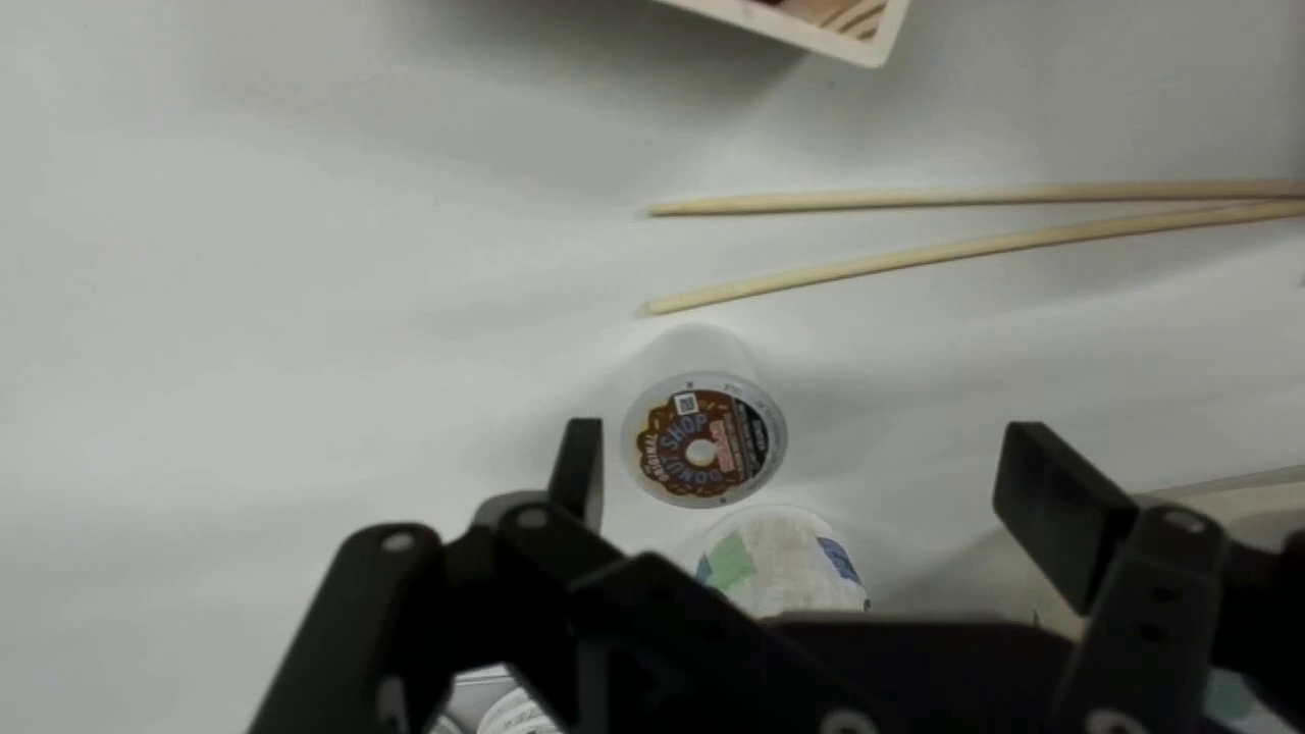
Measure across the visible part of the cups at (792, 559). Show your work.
True size: about 5.8 cm
Endpoints: (694, 566), (851, 556)
Size in pixels = sqrt((851 - 694)^2 + (566 - 556)^2) = 157 px
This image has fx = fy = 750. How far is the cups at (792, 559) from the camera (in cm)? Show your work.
Depth = focal length * true size / size in pixels = 750 * 5.8 / 157 = 27.7 cm
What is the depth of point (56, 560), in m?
0.303
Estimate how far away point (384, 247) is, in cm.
23.8
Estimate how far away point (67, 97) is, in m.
0.215
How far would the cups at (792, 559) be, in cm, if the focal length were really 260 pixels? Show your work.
Depth = focal length * true size / size in pixels = 260 * 5.8 / 157 = 9.6 cm
